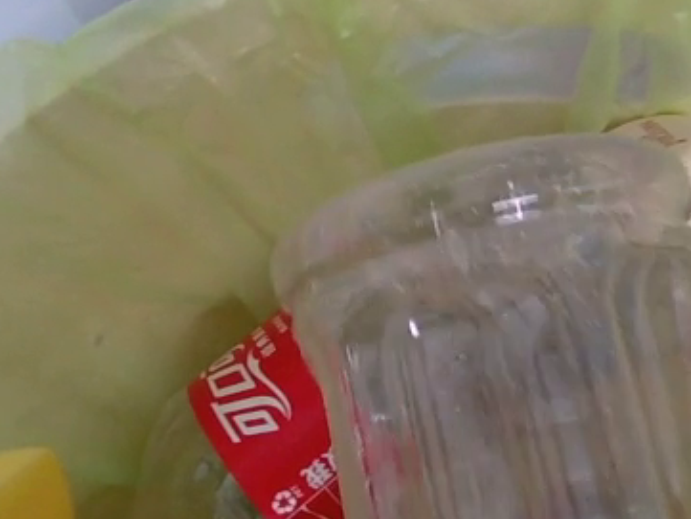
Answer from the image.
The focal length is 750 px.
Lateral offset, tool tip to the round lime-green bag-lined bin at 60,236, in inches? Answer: It's 3 inches to the left.
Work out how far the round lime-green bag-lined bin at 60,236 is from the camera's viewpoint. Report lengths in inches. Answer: The depth is 6 inches.
